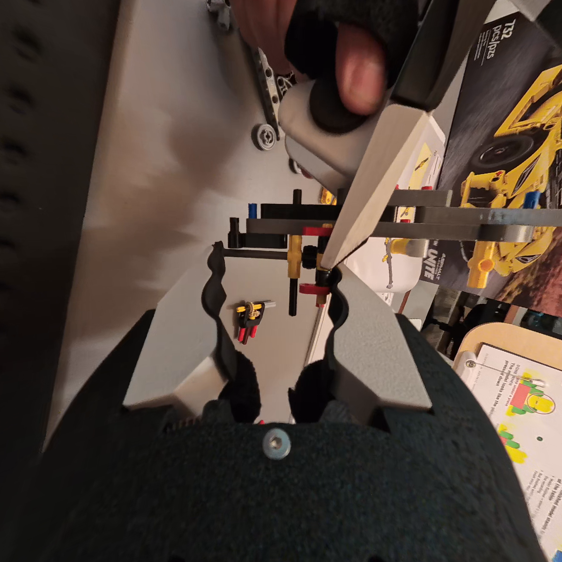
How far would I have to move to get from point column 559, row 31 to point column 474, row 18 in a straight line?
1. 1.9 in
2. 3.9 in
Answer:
2
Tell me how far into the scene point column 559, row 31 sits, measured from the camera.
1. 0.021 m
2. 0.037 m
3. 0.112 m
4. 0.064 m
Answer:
3
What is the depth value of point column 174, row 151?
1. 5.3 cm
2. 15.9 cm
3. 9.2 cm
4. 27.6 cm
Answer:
2
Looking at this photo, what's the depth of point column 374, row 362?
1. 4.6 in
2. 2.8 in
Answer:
2
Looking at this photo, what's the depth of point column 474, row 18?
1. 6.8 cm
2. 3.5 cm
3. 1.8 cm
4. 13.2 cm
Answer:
1
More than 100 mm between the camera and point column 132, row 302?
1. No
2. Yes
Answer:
2
